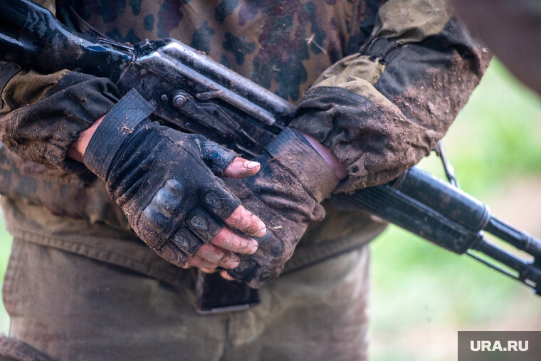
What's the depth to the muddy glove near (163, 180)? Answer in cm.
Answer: 69.2 cm from the camera.
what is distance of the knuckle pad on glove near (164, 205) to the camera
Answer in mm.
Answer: Roughly 689 mm from the viewpoint.
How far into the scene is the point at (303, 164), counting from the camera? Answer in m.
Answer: The camera is 0.759 m from the point at (303, 164).
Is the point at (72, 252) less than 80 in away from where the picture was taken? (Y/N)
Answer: Y.
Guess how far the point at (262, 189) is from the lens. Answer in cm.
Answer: The point at (262, 189) sits about 75.0 cm away.
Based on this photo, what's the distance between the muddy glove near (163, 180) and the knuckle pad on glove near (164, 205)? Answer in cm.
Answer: Just about 2.1 cm.
